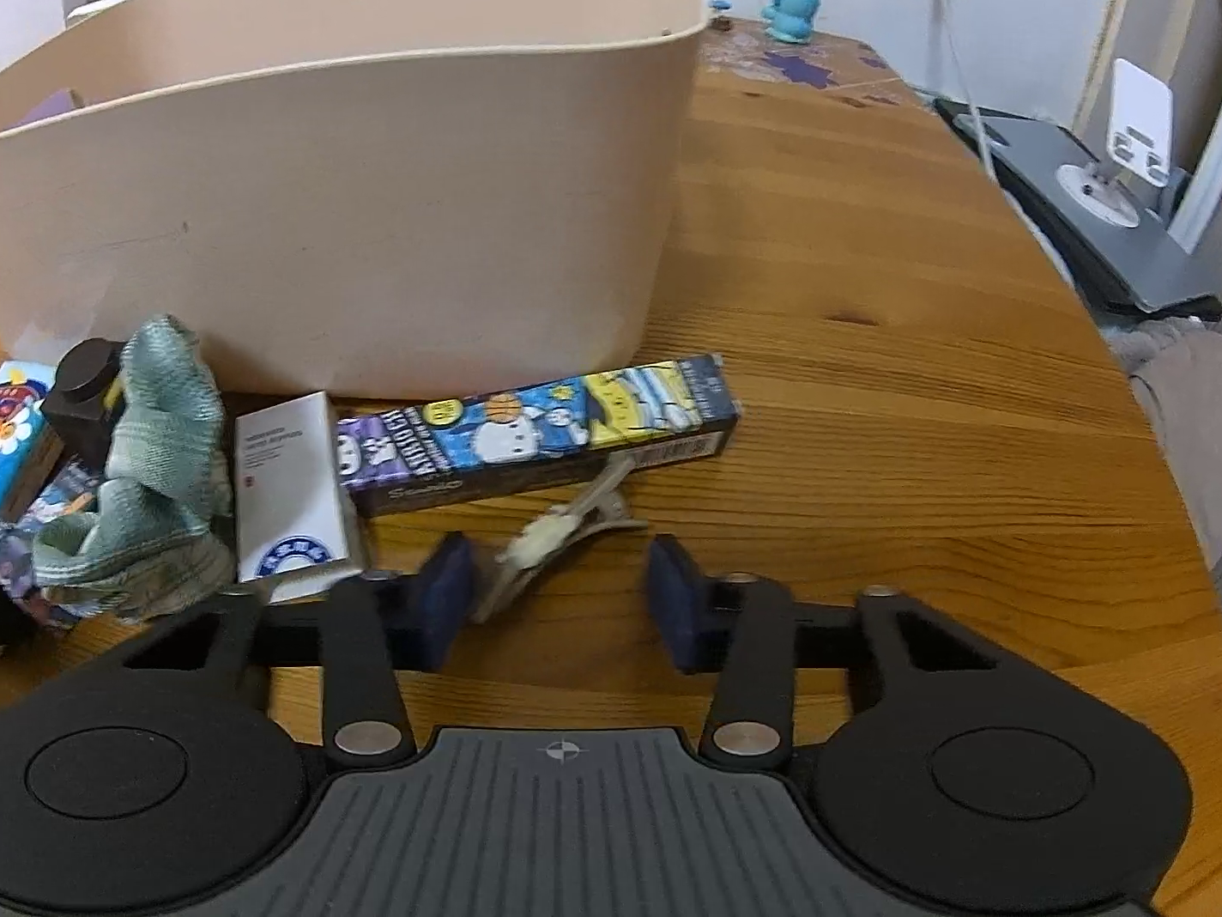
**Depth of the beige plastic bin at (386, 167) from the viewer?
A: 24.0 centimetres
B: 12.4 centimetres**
B: 12.4 centimetres

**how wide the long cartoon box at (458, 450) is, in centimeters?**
2.8 centimetres

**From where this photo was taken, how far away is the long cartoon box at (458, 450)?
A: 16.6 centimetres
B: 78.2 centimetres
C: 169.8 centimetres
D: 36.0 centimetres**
A: 16.6 centimetres

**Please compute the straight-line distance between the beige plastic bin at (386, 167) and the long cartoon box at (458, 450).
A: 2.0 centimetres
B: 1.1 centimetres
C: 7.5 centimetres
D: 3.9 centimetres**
C: 7.5 centimetres

